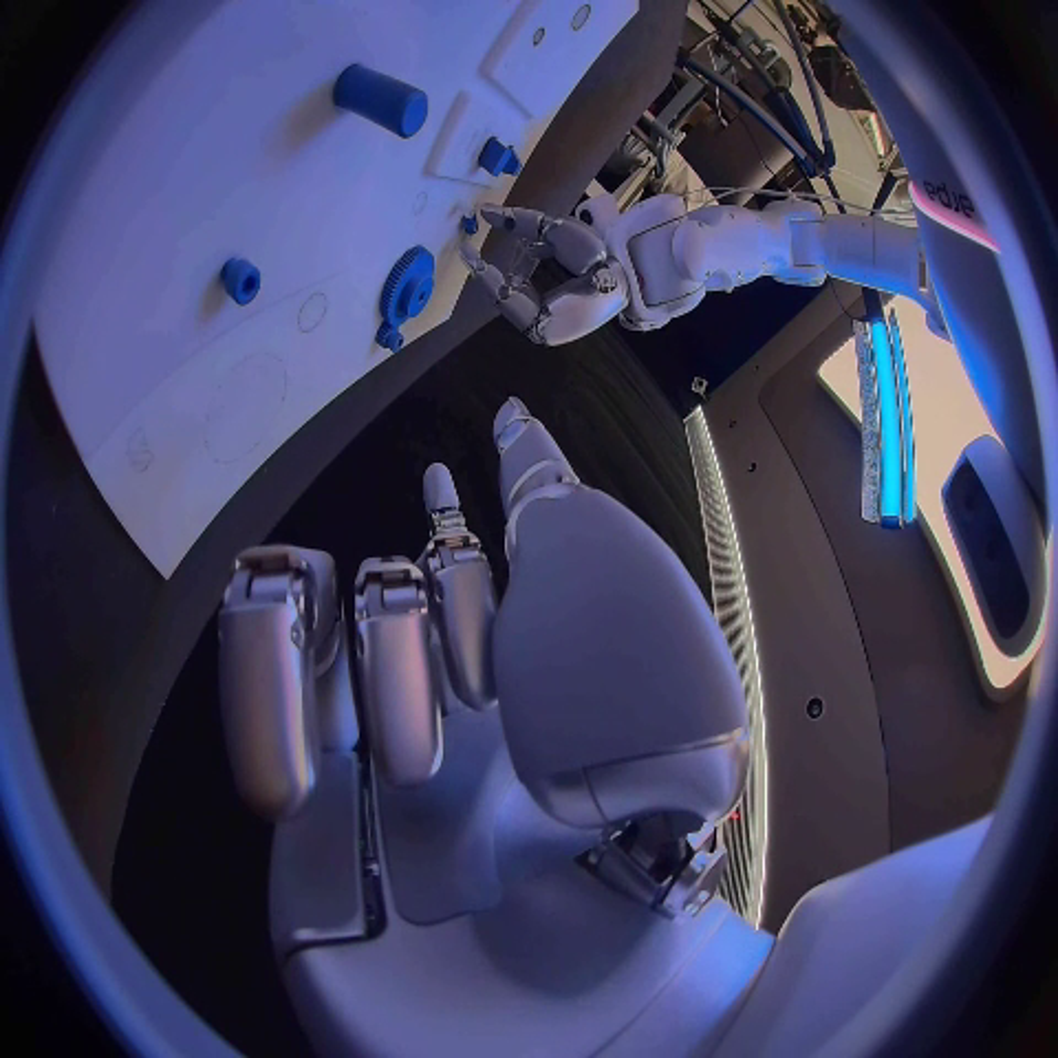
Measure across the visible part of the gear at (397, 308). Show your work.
Real span ≈ 8.0 cm
Edge pixels: (379, 345), (427, 251)
Span in the image = √((427 − 379)² + (345 − 251)²) = 106 px
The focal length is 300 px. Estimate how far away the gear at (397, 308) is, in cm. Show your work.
Distance = focal length × real span / span in the image = 300 × 8.0 / 106 = 22.6 cm
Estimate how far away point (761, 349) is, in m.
2.229
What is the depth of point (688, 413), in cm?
268.6
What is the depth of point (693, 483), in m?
2.281
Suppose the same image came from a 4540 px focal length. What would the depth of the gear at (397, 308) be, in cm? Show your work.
Distance = focal length × real span / span in the image = 4540 × 8.0 / 106 = 342.6 cm
